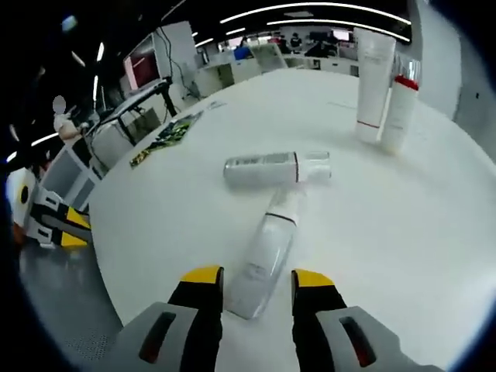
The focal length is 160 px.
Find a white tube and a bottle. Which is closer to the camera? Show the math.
White tube: at (249, 292), depth ≈ 9.6 cm
Bottle: at (287, 168), depth ≈ 16.7 cm
Comparison: 9.6 < 16.7
Closer: white tube
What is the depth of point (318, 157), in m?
0.17
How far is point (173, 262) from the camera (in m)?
0.14
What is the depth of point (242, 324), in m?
0.10
